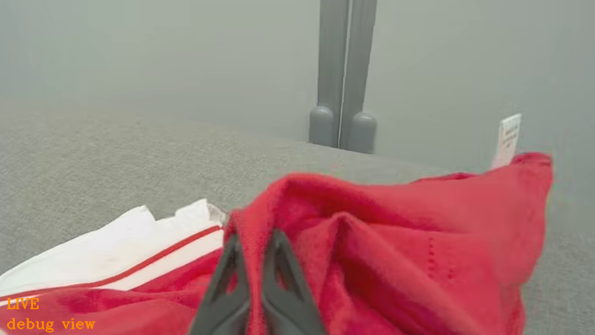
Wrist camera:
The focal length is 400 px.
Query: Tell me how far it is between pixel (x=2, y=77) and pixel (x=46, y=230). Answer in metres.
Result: That's roughly 0.882 m.
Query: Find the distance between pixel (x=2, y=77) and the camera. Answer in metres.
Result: The camera is 0.901 m from pixel (x=2, y=77).
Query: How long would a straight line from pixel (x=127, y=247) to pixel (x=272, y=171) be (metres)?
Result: Roughly 0.137 m.
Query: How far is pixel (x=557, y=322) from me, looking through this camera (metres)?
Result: The depth is 0.218 m.
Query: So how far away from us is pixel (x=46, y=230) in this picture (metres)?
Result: Estimated at 0.260 m.
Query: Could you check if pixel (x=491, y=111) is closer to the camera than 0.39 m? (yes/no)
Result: no
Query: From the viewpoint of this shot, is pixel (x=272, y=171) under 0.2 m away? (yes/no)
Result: no
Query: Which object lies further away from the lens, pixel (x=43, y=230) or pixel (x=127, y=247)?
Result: pixel (x=43, y=230)
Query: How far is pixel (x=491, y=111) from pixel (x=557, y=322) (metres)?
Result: Roughly 0.405 m in a straight line.
